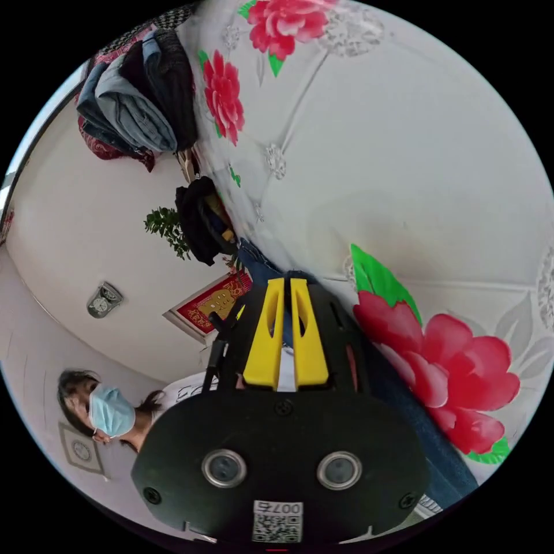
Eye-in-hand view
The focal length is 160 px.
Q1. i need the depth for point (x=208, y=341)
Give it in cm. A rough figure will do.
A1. 257

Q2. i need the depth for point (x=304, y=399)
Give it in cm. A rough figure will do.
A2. 5

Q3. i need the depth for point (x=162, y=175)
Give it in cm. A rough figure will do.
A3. 103

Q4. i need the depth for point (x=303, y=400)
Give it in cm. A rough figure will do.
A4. 5

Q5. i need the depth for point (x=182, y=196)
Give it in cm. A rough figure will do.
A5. 56

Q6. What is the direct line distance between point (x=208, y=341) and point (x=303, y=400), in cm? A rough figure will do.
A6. 297

